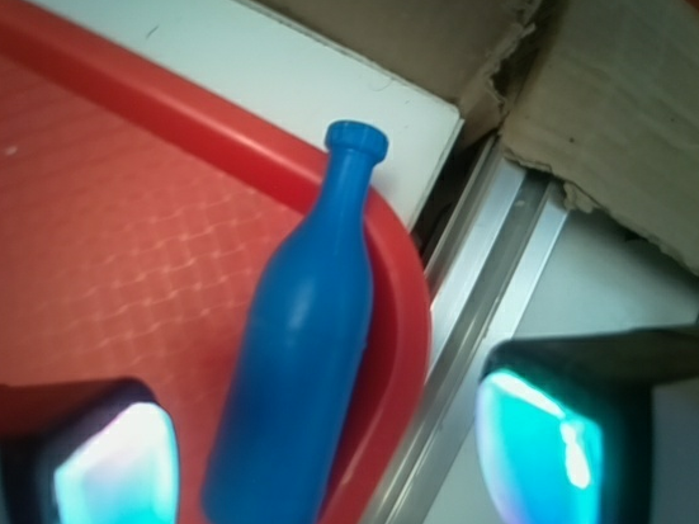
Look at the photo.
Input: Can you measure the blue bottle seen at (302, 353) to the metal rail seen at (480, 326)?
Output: ~0.061 m
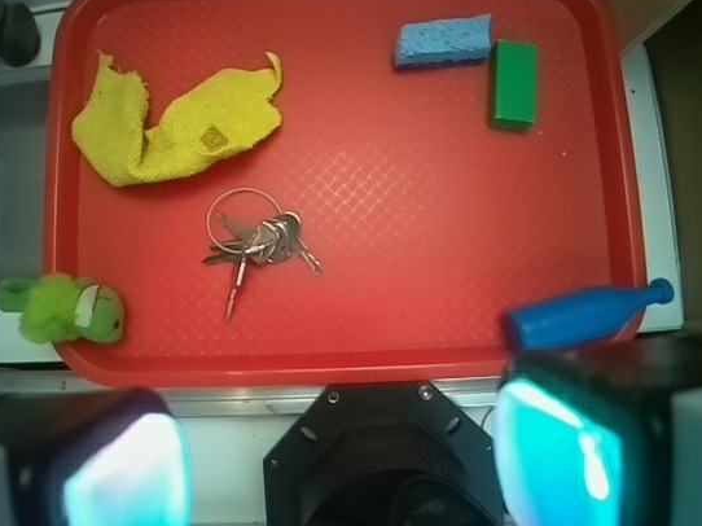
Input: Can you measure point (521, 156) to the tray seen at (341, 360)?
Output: ~0.194 m
